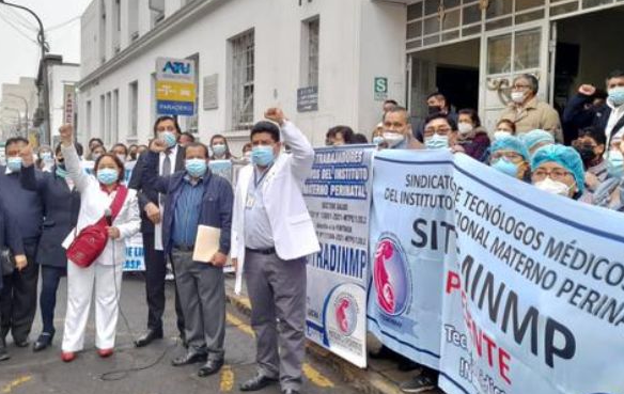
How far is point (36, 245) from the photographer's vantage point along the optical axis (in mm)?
5725

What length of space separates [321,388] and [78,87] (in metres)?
33.9

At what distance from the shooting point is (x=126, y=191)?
5.59 meters

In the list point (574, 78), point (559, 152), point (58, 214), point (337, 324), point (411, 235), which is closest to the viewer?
point (559, 152)

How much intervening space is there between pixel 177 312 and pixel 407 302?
8.08 feet

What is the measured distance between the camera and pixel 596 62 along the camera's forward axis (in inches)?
345

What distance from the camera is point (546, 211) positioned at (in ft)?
8.09

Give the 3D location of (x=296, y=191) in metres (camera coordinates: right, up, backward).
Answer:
(-0.11, 0.04, -4.34)

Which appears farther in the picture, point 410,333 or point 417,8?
point 417,8

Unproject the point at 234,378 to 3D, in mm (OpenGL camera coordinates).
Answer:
(-591, -1385, -4767)

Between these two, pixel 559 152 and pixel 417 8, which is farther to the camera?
pixel 417 8

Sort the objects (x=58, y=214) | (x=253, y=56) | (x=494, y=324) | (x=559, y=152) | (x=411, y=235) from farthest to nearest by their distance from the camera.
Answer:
(x=253, y=56), (x=58, y=214), (x=411, y=235), (x=559, y=152), (x=494, y=324)

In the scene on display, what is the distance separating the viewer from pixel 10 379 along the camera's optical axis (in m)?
4.80

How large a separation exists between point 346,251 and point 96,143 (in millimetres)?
9476

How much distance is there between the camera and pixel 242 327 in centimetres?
619

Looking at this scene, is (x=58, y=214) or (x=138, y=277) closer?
(x=58, y=214)

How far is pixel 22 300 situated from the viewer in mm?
5642

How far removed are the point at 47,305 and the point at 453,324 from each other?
3.85 meters

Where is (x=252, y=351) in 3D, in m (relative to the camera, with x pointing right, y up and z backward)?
(-0.52, -1.35, -5.43)

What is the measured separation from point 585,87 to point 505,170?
3106mm

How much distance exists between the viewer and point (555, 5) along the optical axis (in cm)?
741

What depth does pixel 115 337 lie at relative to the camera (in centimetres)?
588

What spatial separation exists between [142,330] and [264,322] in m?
2.14
